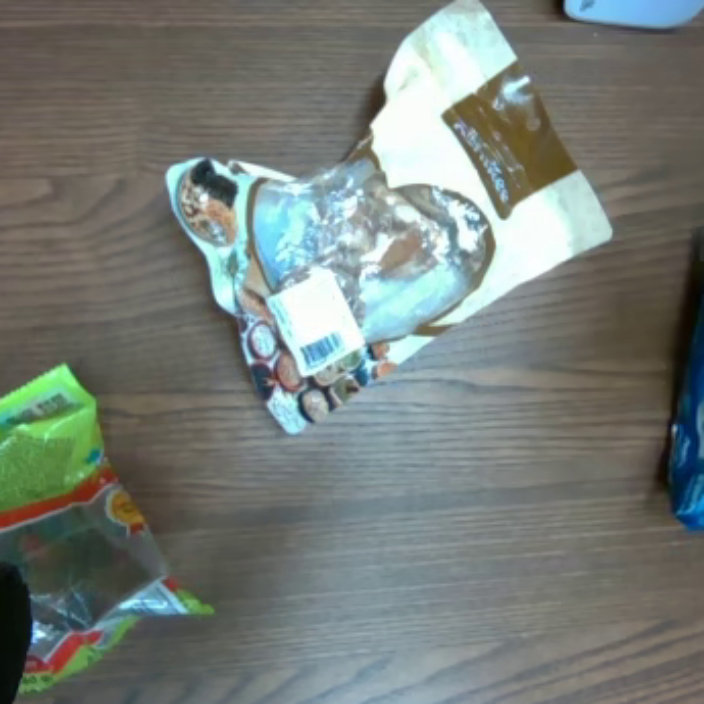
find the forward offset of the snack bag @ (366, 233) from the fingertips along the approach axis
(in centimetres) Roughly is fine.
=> Approximately 27 cm.
